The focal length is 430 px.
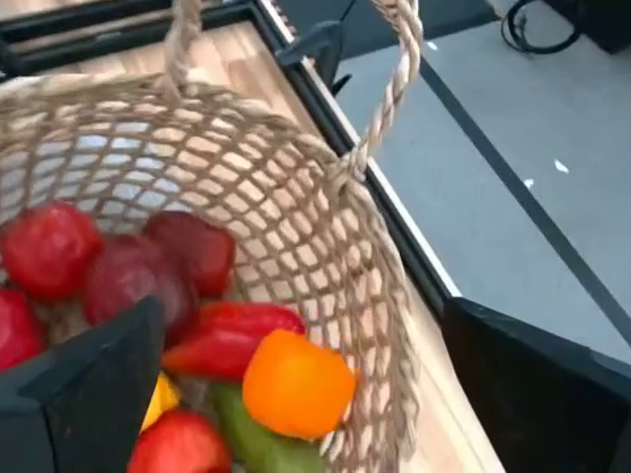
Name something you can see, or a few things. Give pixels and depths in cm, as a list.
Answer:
- orange pepper (297, 381): 27.6 cm

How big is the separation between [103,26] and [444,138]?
1.361m

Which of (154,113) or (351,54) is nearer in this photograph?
(154,113)

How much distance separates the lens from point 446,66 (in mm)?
1818

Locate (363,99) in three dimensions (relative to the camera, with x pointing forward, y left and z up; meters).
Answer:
(1.648, -0.176, 0.521)

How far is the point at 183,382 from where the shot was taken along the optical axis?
337mm

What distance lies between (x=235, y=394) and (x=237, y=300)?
0.337 ft

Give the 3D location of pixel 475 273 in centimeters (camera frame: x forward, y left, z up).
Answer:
(141.8, -50.3, -12.0)

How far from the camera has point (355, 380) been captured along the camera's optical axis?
302 mm

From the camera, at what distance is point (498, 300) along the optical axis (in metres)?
1.395

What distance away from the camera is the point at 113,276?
0.284m

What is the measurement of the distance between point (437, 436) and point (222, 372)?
20.5 cm

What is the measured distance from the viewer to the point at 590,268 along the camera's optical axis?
152.3 centimetres

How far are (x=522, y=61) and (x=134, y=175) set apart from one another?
2.000 meters

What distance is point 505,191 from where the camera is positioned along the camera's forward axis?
159.5cm

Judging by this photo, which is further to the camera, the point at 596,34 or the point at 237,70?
the point at 596,34

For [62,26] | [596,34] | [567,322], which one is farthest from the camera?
[596,34]

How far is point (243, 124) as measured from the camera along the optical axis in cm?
29.2
